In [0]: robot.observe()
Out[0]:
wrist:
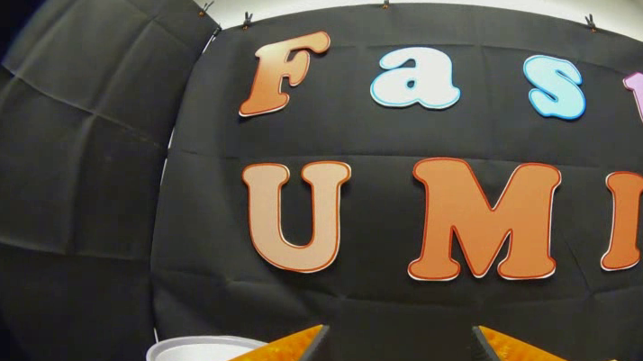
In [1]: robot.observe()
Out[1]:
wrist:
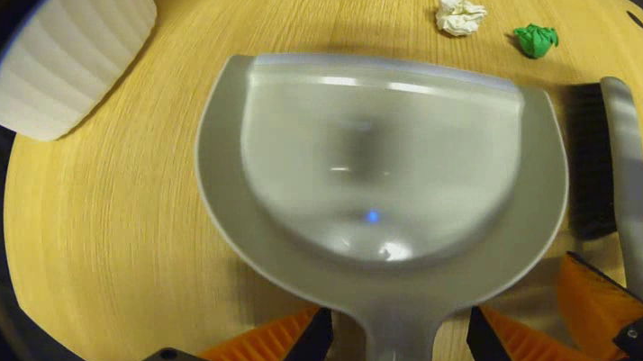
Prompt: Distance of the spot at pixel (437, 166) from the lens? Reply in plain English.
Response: It's roughly 15 cm from the lens.

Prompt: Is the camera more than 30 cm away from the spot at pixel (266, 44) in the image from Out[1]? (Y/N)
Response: N

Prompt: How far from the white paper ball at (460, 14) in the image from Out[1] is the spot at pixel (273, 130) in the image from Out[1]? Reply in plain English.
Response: It comes to 19 cm.

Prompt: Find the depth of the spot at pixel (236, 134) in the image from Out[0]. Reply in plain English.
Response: About 70 cm.

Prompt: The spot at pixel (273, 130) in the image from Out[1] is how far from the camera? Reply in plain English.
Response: 17 cm or so.

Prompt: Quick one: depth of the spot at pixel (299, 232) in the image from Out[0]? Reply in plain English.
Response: I'd estimate 58 cm.

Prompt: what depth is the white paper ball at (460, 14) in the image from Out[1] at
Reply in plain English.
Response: Somewhere near 19 cm.

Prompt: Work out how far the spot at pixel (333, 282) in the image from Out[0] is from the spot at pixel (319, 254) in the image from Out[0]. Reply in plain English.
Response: ~7 cm

